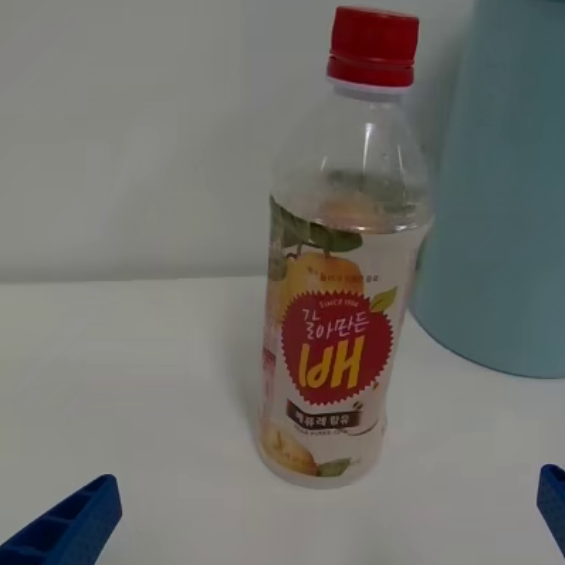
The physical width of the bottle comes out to 2.4 inches.
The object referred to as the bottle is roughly 8.1 inches long.
